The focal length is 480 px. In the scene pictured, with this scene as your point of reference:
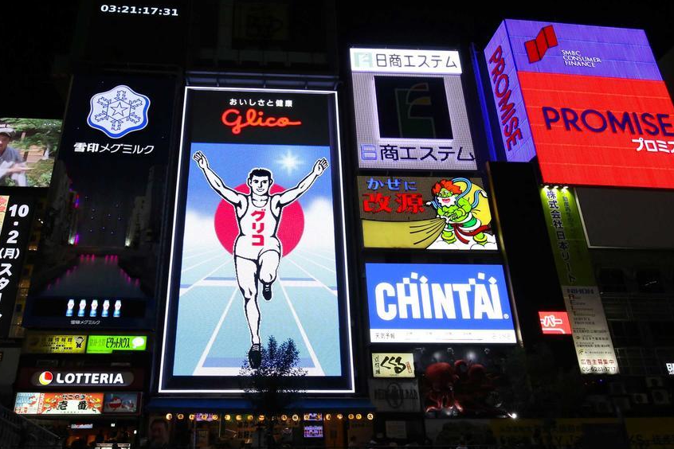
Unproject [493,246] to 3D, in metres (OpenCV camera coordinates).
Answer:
(10.43, 1.58, 34.66)

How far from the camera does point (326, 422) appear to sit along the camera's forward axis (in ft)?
93.1

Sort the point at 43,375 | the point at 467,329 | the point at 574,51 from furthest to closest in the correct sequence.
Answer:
the point at 574,51, the point at 467,329, the point at 43,375

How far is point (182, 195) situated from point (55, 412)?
15278 millimetres

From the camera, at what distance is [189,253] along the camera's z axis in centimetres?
2968

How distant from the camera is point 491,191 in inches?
1465

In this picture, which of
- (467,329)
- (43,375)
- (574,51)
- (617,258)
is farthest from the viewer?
(574,51)

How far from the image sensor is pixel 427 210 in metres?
34.9

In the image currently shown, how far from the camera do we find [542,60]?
44.1 meters

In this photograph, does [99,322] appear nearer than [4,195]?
Yes

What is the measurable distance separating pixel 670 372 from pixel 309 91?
103 feet

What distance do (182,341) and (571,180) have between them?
30.6m

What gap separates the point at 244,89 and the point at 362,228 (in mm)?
14283

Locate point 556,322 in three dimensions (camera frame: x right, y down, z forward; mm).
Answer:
(13785, 6366, 32702)

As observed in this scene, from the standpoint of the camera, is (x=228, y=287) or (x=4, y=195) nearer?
(x=228, y=287)

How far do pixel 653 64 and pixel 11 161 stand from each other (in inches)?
2163

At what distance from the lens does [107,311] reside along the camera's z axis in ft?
86.5

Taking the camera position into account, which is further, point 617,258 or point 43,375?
point 617,258

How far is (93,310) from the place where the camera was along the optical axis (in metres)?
26.3

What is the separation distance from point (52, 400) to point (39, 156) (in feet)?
70.9

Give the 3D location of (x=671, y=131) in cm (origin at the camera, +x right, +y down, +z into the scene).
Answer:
(2650, -728, 4379)

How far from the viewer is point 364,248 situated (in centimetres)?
3294

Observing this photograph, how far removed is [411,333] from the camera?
30464mm
